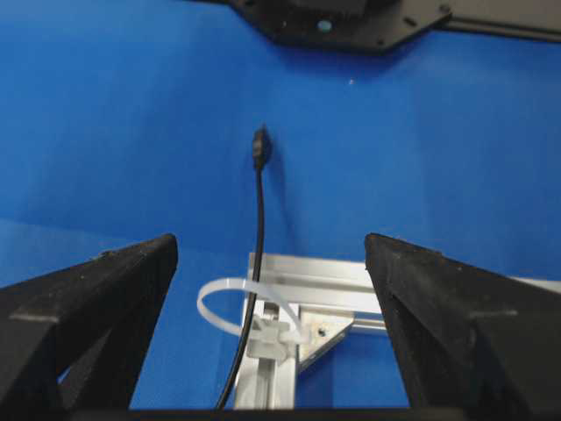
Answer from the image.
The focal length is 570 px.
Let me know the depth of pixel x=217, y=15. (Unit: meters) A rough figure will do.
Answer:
0.44 m
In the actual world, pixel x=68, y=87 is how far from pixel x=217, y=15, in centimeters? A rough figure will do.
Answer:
13 cm
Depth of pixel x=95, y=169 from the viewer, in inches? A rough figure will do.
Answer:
14 in
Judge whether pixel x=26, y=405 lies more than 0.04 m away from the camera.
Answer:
Yep
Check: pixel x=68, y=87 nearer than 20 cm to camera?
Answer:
Nope
